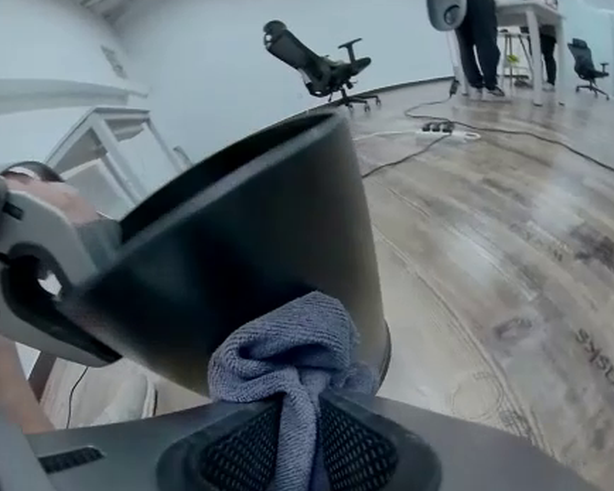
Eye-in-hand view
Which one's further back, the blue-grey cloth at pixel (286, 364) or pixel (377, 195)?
That's pixel (377, 195).
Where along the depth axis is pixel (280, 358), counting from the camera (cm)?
It's roughly 9.4 centimetres from the lens.
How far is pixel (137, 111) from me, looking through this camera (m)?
Approximately 1.181 metres.
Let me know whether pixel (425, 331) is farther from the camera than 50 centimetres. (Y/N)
N.
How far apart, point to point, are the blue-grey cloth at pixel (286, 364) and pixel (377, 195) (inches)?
Around 20.8 inches, point to point.
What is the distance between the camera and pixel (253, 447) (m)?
About 0.060 metres from the camera.
